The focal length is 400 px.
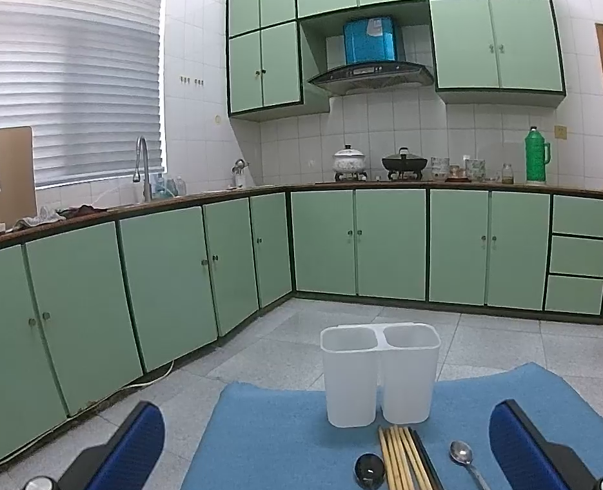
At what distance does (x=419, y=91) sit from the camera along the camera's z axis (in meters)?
2.64

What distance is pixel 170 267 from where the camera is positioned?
1.73 m

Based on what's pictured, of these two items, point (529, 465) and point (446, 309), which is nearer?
point (529, 465)

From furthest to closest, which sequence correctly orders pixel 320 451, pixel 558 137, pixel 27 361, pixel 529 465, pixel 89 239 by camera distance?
pixel 558 137, pixel 89 239, pixel 27 361, pixel 320 451, pixel 529 465

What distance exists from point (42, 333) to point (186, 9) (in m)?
2.34

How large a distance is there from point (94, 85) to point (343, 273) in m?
1.94

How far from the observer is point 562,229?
186.1 cm

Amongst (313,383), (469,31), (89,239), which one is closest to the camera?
(89,239)

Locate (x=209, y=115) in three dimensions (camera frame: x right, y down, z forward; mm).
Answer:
(-674, -952, 2738)

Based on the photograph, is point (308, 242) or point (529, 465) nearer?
point (529, 465)

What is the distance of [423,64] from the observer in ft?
8.48

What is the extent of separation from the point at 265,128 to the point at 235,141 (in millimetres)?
390

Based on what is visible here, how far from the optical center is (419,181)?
2.26 m

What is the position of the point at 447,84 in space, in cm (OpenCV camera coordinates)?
(84.9, -98.5, 212.7)

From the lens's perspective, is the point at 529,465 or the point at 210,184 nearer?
the point at 529,465

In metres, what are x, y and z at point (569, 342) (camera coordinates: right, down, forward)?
(1.387, 0.464, 1.664)

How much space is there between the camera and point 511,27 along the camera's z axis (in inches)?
73.30

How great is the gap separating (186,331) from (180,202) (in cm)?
60.9

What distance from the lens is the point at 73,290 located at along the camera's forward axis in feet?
4.26

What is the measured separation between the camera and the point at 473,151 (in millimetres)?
2538

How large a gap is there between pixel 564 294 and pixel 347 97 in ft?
6.84

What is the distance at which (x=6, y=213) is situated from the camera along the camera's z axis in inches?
47.72

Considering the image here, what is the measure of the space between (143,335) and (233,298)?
640 millimetres
